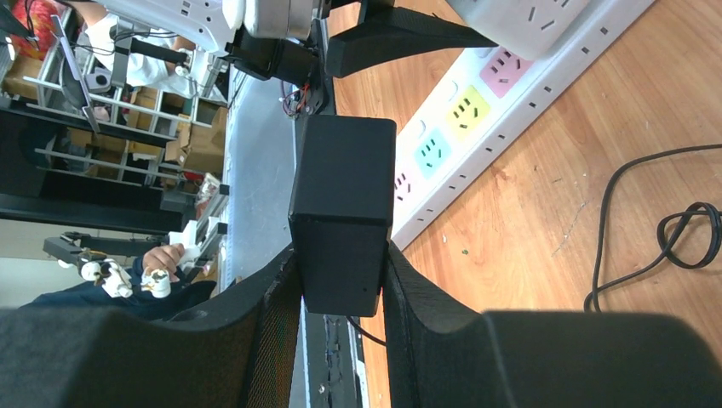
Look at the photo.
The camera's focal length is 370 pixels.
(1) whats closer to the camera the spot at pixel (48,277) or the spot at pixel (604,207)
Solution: The spot at pixel (604,207)
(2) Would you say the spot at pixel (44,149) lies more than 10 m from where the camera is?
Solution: No
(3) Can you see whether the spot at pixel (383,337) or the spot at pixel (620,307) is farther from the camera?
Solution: The spot at pixel (383,337)
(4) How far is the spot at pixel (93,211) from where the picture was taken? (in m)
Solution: 4.050 m
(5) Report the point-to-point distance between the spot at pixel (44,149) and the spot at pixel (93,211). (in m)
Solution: 0.943 m
